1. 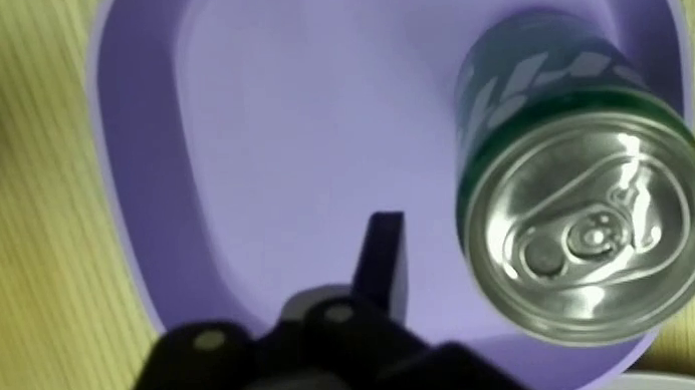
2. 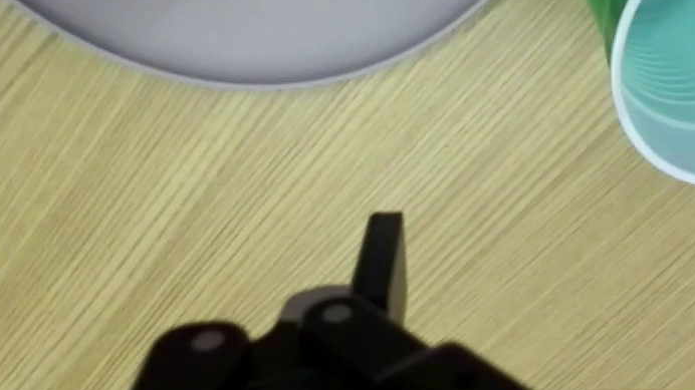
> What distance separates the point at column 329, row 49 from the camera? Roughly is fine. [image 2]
around 33 cm
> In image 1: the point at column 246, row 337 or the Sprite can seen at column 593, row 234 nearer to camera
the point at column 246, row 337
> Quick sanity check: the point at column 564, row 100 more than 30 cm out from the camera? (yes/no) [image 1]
no
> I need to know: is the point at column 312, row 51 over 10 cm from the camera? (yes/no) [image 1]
yes
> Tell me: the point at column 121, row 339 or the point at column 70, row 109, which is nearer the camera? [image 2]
the point at column 70, row 109
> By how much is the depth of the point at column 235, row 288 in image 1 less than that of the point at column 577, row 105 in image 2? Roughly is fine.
5 cm
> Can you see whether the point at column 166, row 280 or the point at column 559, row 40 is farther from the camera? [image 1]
the point at column 166, row 280
